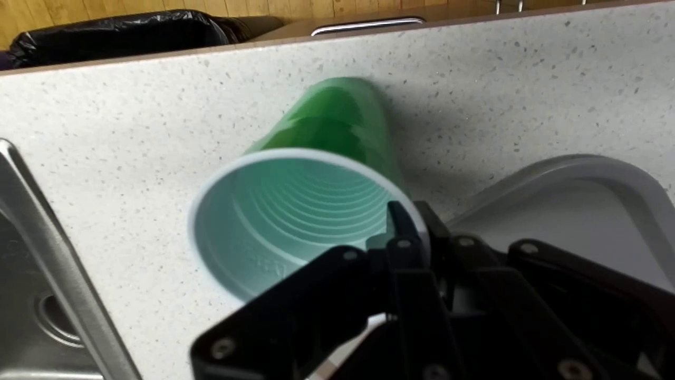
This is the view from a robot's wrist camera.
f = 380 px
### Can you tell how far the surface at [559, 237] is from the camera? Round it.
Approx. 27 centimeters.

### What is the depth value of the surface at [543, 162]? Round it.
Approx. 25 centimeters.

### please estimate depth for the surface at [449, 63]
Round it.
Approx. 23 centimeters.

